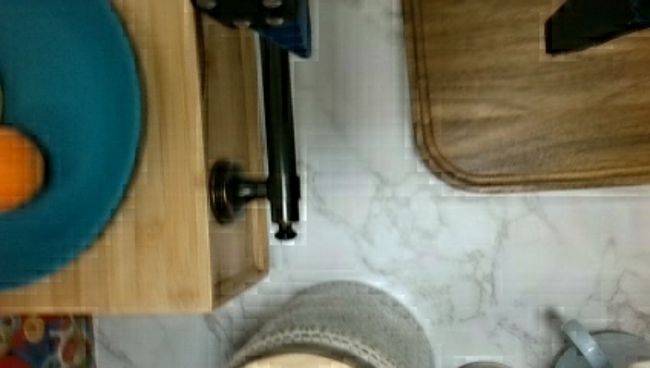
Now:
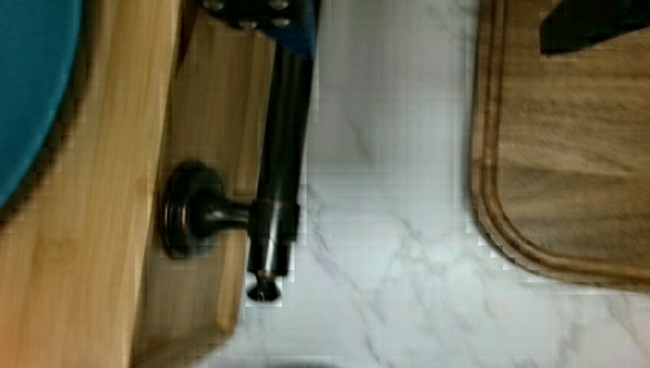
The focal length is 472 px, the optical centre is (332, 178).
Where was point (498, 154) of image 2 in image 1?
[432, 114]
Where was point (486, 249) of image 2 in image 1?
[435, 181]
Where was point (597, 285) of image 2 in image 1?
[513, 191]
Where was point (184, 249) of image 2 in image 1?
[228, 217]
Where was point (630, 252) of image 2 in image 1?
[531, 166]
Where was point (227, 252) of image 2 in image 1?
[253, 217]
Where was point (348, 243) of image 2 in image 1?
[338, 196]
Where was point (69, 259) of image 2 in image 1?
[161, 233]
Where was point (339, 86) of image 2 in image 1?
[312, 83]
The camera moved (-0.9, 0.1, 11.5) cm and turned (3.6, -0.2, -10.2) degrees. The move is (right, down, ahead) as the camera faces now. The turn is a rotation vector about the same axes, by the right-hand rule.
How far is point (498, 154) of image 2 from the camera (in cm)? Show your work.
Match in image 1: (432, 114)
Lens distortion: small
Corrected for the turn = (432, 114) rotated by (-3.6, 0.2, 10.2) degrees = (440, 163)
Shift in x = 440 − 498 = -58 px
Pixels from centre = 440 − 332 = 108 px
Depth = (focal length × move right − pixels from centre × move ahead) / shift = (472 × (-0.9) − 108 × 11.5) / (-58) = (-424.8 − 1242) / (-58) = -1666.8 / (-58) = 28.7 cm
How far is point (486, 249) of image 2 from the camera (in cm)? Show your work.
Match in image 1: (435, 181)
Lens distortion: small
Corrected for the turn = (435, 181) rotated by (-3.6, 0.2, 10.2) degrees = (432, 229)
Shift in x = 432 − 486 = -54 px
Pixels from centre = 432 − 332 = 100 px
Depth = (focal length × move right − pixels from centre × move ahead) / shift = (472 × (-0.9) − 100 × 11.5) / (-54) = (-424.8 − 1150) / (-54) = -1574.8 / (-54) = 29.2 cm
